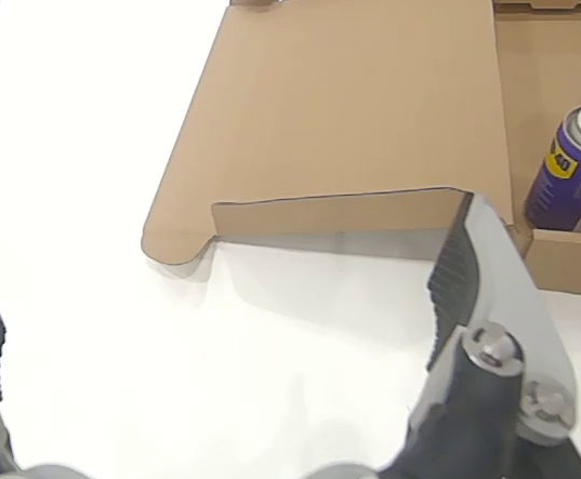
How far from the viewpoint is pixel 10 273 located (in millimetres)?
416

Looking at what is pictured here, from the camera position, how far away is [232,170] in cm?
43.0

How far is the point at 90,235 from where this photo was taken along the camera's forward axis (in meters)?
0.43

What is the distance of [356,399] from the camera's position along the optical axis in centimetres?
35.4

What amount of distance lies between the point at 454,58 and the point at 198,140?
0.22 m

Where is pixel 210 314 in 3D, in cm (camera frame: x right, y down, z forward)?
(-5.9, 5.5, 38.8)

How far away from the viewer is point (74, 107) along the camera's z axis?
51.2cm

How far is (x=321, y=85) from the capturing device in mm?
453

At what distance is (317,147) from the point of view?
16.40 inches

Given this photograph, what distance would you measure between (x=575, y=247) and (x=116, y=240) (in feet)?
1.06

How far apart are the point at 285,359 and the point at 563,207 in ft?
0.68

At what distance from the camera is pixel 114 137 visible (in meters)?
0.48

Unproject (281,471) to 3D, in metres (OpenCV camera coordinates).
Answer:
(-0.006, 0.140, 0.336)

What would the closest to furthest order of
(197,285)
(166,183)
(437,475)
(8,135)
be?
(437,475), (197,285), (166,183), (8,135)

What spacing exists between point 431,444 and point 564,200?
0.32m

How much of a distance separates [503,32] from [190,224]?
1.145 feet

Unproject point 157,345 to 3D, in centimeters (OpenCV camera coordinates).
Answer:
(-9.6, 7.7, 37.8)

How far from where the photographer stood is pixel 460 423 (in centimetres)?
8.2

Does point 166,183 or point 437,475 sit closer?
point 437,475

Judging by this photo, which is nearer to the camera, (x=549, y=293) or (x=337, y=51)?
(x=549, y=293)

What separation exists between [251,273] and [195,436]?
0.12 m

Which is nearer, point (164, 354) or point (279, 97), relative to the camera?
point (164, 354)

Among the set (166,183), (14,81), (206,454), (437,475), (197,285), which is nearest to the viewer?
(437,475)
